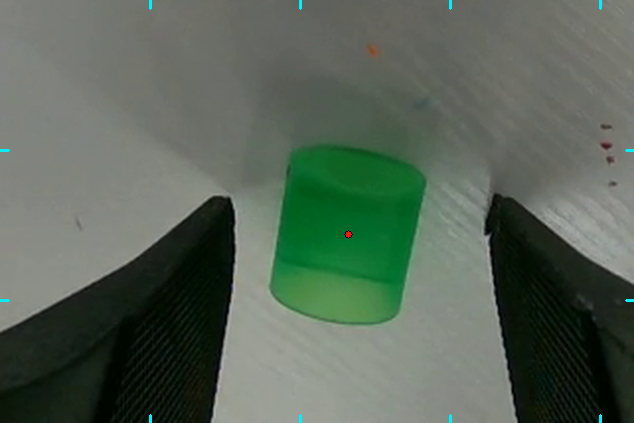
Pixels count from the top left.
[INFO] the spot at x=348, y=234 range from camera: 14.1cm
